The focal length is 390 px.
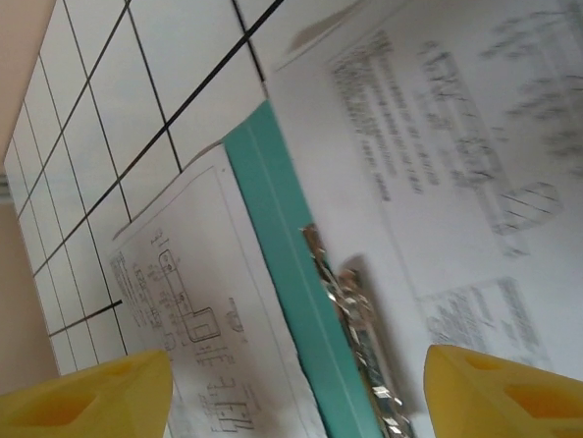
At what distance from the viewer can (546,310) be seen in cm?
13.0

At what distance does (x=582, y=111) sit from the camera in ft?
0.376

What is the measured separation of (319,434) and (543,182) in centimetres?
17.0

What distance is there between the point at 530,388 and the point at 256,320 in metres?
0.177

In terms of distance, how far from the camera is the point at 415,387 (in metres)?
0.166

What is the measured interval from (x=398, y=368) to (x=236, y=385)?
0.435 feet

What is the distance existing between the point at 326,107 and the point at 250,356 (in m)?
0.157

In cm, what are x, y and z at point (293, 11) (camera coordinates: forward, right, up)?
(18.4, 0.1, 9.8)

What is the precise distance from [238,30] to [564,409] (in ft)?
0.696

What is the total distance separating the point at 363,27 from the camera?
6.30 inches

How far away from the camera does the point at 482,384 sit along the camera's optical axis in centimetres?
6.9

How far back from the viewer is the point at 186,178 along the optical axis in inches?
9.92

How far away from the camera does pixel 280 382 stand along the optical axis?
8.92 inches

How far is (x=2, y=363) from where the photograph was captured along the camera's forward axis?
0.610 metres

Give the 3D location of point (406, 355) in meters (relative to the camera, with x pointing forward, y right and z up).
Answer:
(0.167, 0.050, -0.059)

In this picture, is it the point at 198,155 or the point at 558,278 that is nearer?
the point at 558,278

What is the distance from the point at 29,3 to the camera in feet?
1.228

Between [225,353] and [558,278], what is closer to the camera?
[558,278]

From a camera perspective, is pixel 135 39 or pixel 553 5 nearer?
pixel 553 5

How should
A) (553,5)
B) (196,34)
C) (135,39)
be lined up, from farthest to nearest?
1. (135,39)
2. (196,34)
3. (553,5)

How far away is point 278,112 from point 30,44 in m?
0.385

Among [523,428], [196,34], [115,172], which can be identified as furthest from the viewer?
[115,172]

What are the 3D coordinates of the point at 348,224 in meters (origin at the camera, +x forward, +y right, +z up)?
(0.180, 0.026, -0.003)
